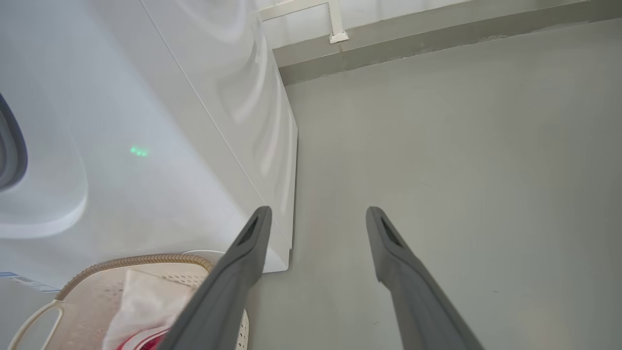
How far away from the viewer does pixel (x=576, y=189) sit (millimeters)?
Answer: 399 mm
I want to know how far pixel (x=510, y=259) is from the camera. Use millimeters.
Answer: 358 mm
What is the distance between the camera and pixel (x=113, y=272) (millimeters)?
Answer: 369 mm
How far back from the lens is pixel (x=94, y=84) (millimeters)?
Answer: 163 mm
How do pixel (x=348, y=306) and pixel (x=60, y=182) compare, which is closer to the camera?
Answer: pixel (x=60, y=182)
I'd like the distance from the camera to pixel (x=206, y=264). Use millimeters.
Answer: 329 mm
Measure how far pixel (x=348, y=306) and pixel (x=576, y=189) are from each other. Use millimeters.
Answer: 453 mm
